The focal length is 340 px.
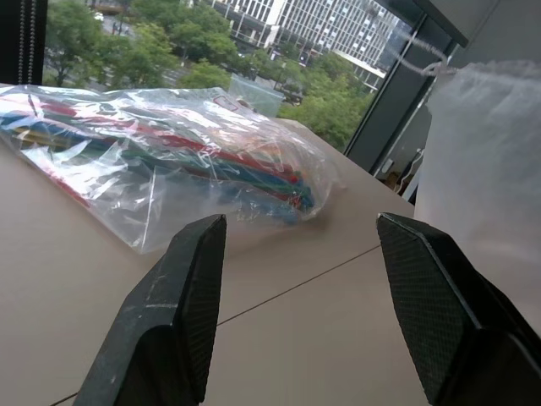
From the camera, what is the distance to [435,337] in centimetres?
7.0

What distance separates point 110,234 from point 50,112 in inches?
5.51

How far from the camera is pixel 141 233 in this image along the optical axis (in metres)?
0.284

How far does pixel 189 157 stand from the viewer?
1.085 ft

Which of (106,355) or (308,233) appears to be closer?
(106,355)

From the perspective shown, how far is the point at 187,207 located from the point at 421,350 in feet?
0.882

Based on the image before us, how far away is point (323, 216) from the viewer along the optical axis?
0.496 meters

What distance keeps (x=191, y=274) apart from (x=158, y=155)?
0.270 meters

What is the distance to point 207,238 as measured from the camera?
0.259 ft

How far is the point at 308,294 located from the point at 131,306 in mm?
297

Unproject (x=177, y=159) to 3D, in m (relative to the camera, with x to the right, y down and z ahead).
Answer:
(-0.092, -0.043, 0.321)

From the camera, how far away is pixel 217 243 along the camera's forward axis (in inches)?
3.44

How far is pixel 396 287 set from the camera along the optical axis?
0.297 feet

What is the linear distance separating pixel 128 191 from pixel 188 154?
70 mm

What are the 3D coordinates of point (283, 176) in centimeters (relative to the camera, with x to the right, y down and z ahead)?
(1.5, -3.5, 41.4)

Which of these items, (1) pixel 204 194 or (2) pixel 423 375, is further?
(1) pixel 204 194

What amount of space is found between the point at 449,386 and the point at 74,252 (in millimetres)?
274

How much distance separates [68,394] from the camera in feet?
0.602

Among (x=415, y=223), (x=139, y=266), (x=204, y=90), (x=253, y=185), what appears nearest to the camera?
(x=415, y=223)

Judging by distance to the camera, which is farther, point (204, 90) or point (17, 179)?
point (204, 90)

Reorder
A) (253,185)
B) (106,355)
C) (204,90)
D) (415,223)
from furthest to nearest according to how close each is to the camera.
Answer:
(204,90) > (253,185) > (415,223) > (106,355)

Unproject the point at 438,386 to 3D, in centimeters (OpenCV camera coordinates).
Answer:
(3.4, 3.7, 6.7)

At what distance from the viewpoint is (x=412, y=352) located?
0.082 metres
